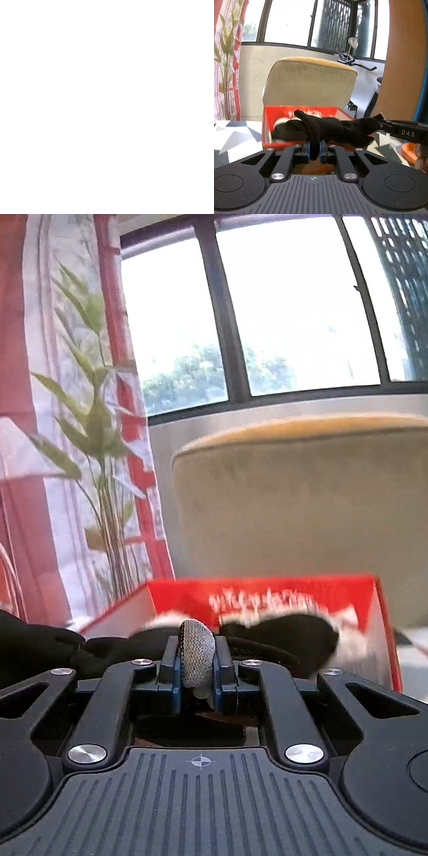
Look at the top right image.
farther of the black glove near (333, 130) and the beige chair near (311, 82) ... the beige chair
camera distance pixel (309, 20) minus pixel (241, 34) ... 98 cm
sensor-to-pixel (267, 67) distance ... 146 cm
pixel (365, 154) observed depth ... 9 cm
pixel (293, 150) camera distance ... 9 cm
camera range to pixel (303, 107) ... 46 cm
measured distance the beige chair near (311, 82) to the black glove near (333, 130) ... 38 cm
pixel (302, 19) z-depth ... 153 cm
